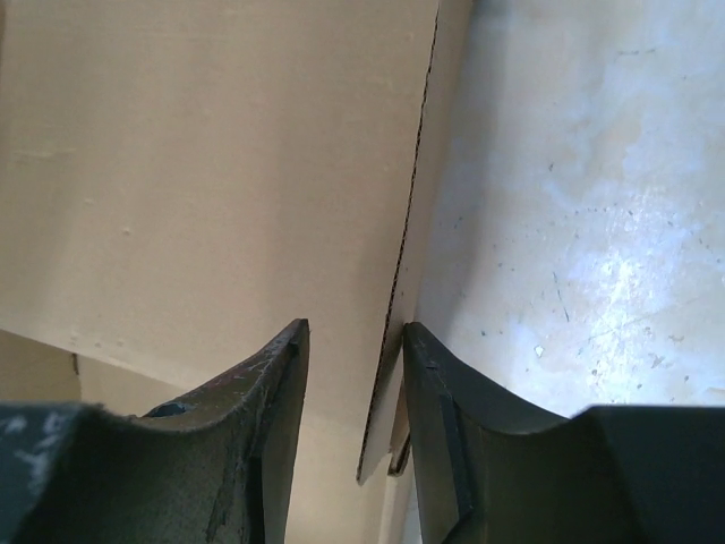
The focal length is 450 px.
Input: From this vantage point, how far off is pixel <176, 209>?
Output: 20.8 cm
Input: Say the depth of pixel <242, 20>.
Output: 19.5 cm
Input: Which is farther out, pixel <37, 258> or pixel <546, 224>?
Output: Pixel <37, 258>
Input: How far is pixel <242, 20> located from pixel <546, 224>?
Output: 16.1 cm
